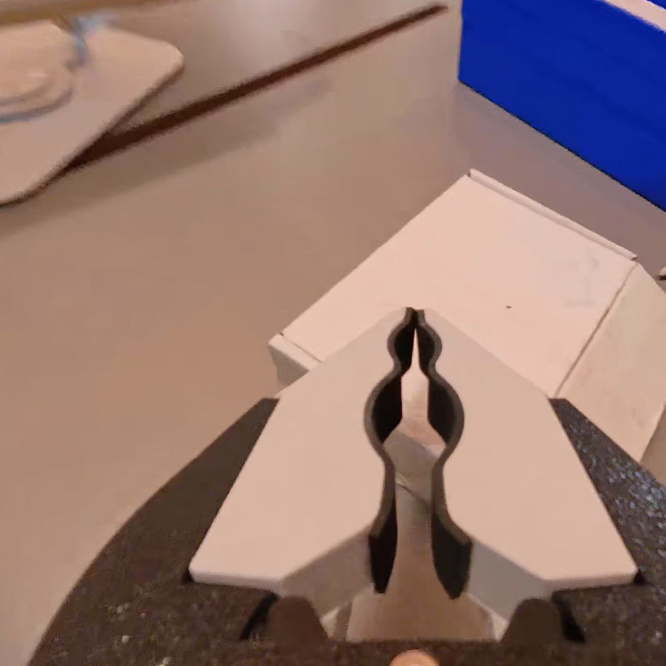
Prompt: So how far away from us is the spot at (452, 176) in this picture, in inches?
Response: About 13.7 inches.

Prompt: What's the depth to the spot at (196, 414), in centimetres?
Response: About 23.6 centimetres.

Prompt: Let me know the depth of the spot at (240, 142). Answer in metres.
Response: About 0.370 metres.

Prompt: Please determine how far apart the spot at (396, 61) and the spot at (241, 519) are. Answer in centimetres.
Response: About 47.7 centimetres.

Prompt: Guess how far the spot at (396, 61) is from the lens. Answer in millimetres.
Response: About 451 millimetres.

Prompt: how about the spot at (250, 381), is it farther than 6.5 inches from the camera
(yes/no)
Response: Yes.

